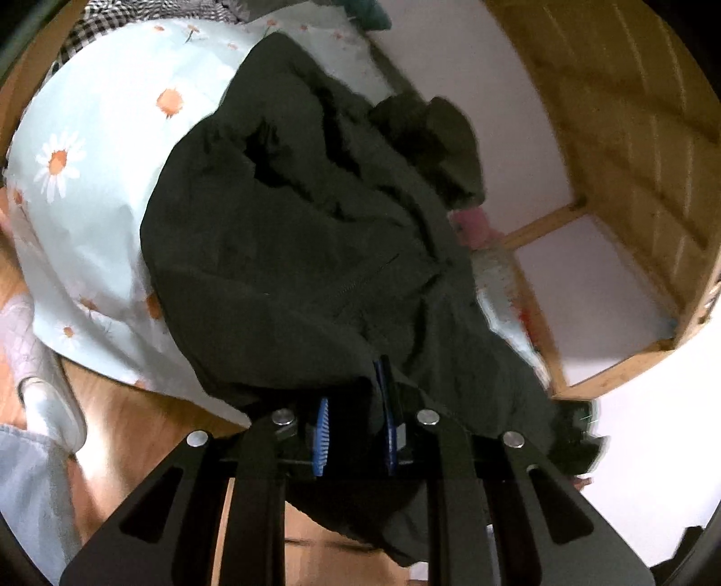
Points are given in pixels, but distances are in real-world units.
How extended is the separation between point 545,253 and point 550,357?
710mm

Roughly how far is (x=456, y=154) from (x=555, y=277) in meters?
1.242

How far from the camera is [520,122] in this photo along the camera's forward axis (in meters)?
1.084

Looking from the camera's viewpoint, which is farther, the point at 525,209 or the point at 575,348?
the point at 525,209

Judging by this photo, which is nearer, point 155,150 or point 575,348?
point 155,150

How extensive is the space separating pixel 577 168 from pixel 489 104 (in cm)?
69.9

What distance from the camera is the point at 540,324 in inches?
50.17

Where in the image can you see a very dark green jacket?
(316, 253)

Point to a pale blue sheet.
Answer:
[104, 149]

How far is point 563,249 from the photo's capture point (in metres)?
1.362

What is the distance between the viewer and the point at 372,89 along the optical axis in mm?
565

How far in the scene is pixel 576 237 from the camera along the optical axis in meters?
1.325

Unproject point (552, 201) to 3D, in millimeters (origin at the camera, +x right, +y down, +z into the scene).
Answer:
(1307, -652, 1437)

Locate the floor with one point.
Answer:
(135,433)

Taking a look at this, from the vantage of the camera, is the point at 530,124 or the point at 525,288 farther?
the point at 525,288

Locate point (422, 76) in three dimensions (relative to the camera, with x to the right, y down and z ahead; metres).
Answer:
(0.311, -1.058, 0.980)

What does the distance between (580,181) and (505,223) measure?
2.073 feet

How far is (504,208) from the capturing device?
1.530 m

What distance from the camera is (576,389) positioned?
94.2cm

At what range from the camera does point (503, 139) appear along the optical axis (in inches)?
46.52
